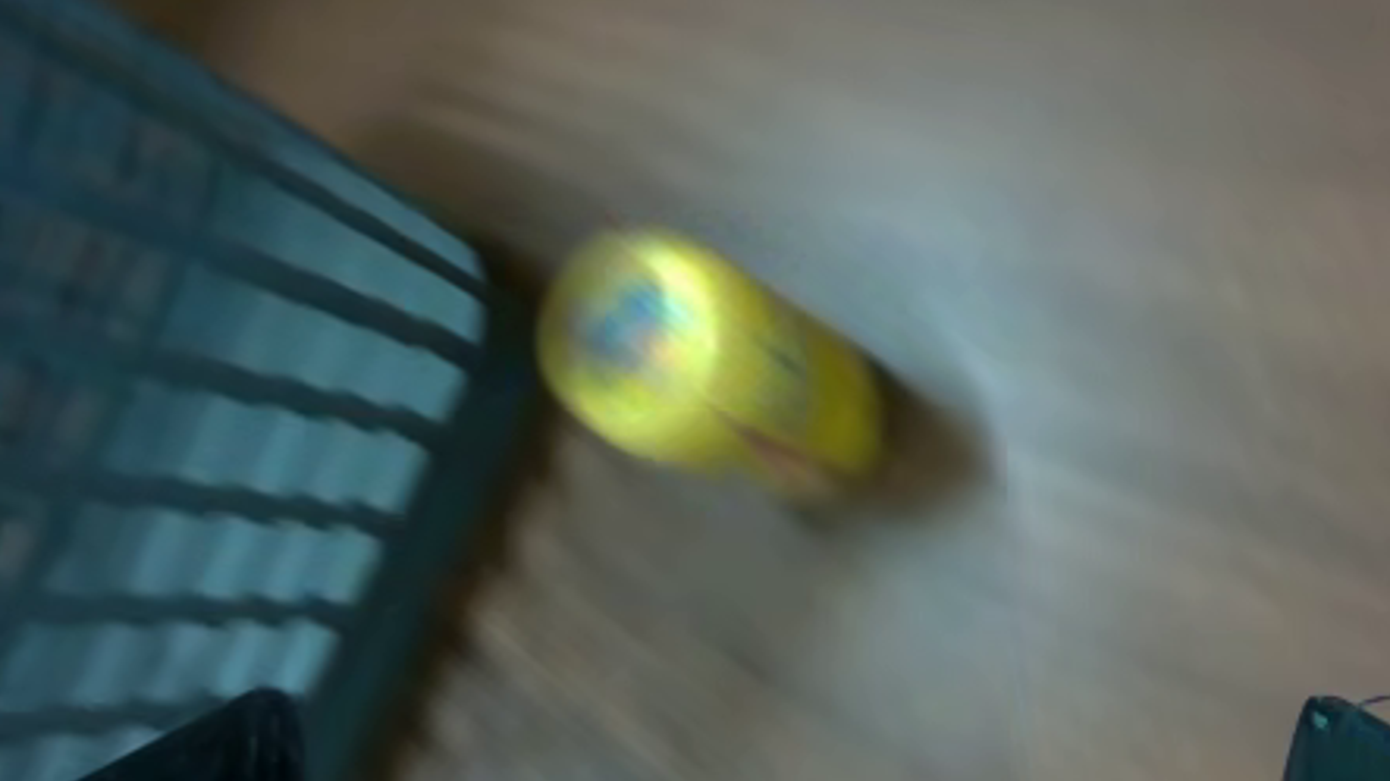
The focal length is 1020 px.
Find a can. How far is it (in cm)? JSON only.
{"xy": [698, 371], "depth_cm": 24.7}
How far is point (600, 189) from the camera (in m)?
0.41
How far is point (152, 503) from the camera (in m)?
0.28
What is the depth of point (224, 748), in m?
0.08
